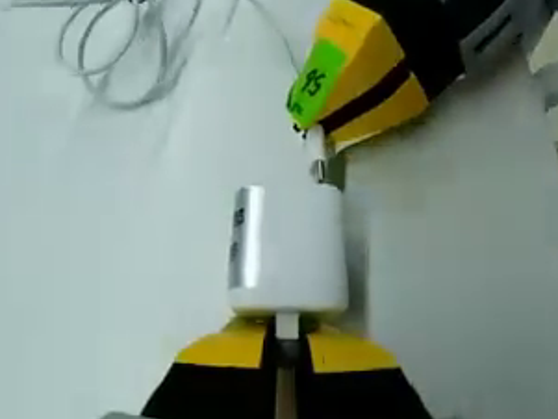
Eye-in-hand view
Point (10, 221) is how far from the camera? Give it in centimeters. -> 15.0 centimeters
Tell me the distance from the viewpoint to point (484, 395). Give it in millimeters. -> 123 millimeters
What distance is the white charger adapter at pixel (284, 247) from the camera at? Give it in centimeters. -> 10.8 centimeters
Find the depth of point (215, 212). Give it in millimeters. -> 154 millimeters
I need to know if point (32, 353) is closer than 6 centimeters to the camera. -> nope
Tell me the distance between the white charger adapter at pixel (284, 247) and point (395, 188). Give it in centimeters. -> 7.1 centimeters
